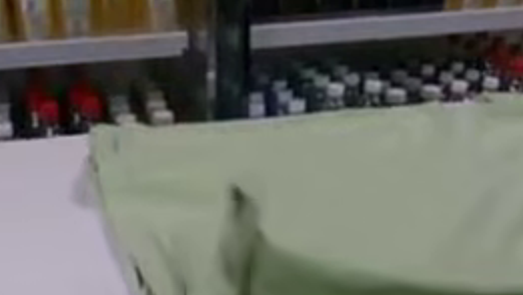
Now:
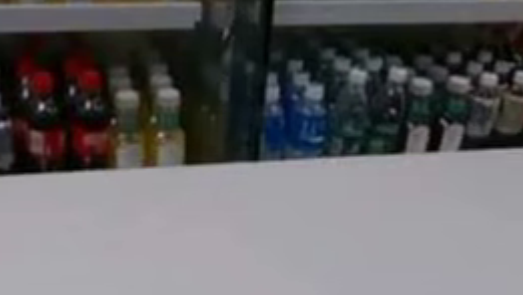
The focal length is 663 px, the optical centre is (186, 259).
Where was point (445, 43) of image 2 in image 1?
[419, 58]
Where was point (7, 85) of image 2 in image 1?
[18, 116]
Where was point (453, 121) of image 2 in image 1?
hidden
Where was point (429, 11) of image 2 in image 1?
[395, 26]
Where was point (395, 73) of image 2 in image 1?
[371, 85]
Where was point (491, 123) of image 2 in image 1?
hidden
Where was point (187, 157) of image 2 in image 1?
hidden
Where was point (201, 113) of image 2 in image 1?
hidden
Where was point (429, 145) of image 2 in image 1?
hidden
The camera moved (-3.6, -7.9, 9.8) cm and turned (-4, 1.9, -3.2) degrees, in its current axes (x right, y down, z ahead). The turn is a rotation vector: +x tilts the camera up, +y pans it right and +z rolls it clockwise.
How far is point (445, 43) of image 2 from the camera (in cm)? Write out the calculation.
In image 1: (419, 58)
Lens distortion: small
Without the rotation = (419, 58) rotated by (4, -1.9, 3.2) degrees = (412, 22)
Parallax in x = 412 − 445 = -33 px
Pixels from centre = 412 − 186 = 226 px
Depth = (focal length × move right − pixels from centre × move ahead) ÷ parallax = (663 × (-3.6) − 226 × 9.8) ÷ (-33) = (-2386.8 − 2214.8) ÷ (-33) = -4601.6 ÷ (-33) = 139.4 cm
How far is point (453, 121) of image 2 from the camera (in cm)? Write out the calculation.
In image 1: hidden, so can't triangulate
Depth by eye ≈ 126.6 cm
